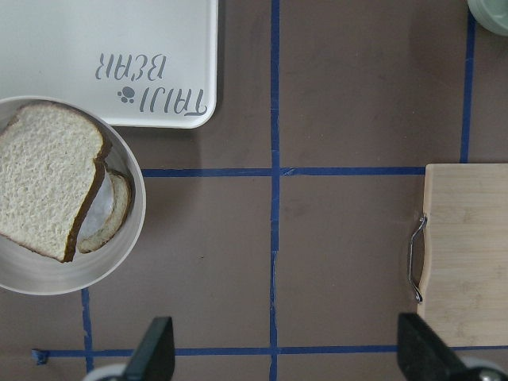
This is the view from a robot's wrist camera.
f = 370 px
Side of the tray at (135, 63) with respect to the end effector: left or right?
A) left B) right
A) left
Teleop check — nudging the hand 3 inches forward, would it still be short of the bread at (55, 147)?
A) No B) Yes
B) Yes
In the gripper frame, what is the left/right and up/down move toward the bread at (55, 147)?
A) right by 8 inches and down by 3 inches B) left by 8 inches and down by 3 inches C) right by 8 inches and up by 3 inches D) left by 8 inches and up by 3 inches
D) left by 8 inches and up by 3 inches
how far ahead of the gripper tips is the tray at (135, 63) along its axis
A) 8 inches B) 12 inches
B) 12 inches
Wrist camera view: which way, up or down, to aim the gripper at the tray at (135, 63)?
A) up B) down
A) up
